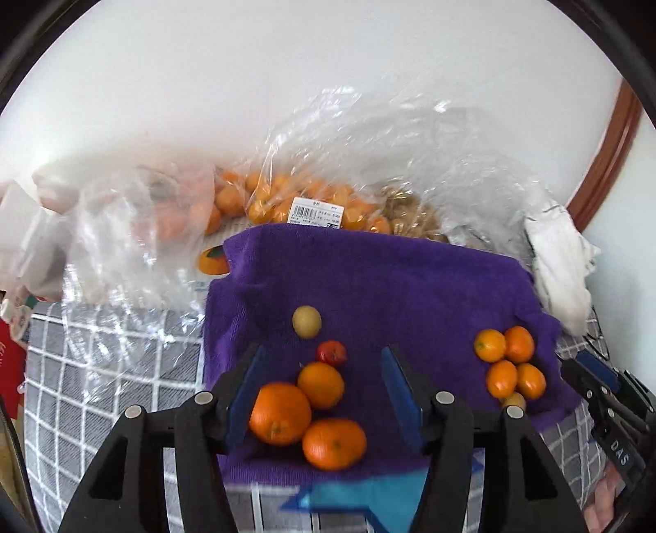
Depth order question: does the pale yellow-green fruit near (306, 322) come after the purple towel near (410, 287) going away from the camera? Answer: nope
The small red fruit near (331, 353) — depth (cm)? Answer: 18.1 centimetres
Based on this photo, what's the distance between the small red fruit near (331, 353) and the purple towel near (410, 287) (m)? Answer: 0.118 metres
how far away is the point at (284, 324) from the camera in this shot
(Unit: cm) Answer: 20.5 centimetres
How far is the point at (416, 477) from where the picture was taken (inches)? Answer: 5.7 inches
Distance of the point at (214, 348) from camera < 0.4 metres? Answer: yep
